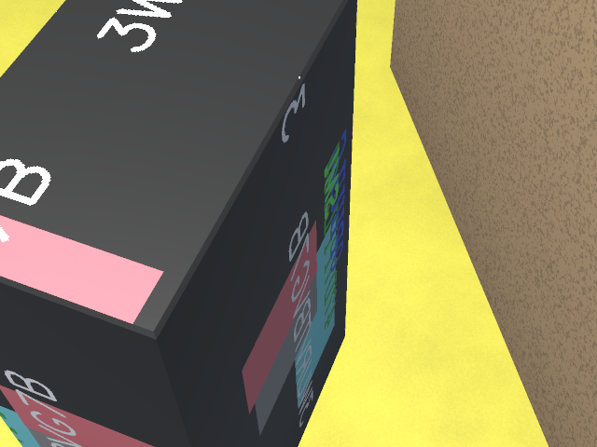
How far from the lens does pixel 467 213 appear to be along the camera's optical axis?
333 mm

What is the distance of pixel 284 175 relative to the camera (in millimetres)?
184

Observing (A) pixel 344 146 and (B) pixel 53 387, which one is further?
(A) pixel 344 146

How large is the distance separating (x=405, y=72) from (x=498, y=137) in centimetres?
10.4

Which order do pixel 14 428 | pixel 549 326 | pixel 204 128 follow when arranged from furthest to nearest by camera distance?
pixel 549 326 > pixel 14 428 > pixel 204 128

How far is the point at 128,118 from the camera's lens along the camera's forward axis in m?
0.170

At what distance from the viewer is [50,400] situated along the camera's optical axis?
19.2 cm

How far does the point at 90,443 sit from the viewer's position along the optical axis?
0.206m

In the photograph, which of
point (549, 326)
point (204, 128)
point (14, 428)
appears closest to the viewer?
point (204, 128)

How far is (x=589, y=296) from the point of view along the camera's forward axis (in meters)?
0.241

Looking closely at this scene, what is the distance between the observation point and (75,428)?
0.661 ft

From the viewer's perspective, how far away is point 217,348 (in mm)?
176

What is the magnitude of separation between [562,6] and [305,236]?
0.286ft

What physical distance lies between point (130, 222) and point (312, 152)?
0.058 m

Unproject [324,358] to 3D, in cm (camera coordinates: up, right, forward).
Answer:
(-4.5, 0.9, 29.5)

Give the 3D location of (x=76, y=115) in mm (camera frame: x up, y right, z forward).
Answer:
(21, -43, 170)

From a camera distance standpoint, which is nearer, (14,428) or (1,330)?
(1,330)

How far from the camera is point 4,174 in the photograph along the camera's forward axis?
16.2 centimetres

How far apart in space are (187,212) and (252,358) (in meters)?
0.059

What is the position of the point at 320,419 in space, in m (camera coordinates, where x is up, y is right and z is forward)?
(-0.068, 0.008, 0.304)

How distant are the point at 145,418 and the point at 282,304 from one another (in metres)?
0.052

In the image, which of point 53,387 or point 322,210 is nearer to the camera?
point 53,387
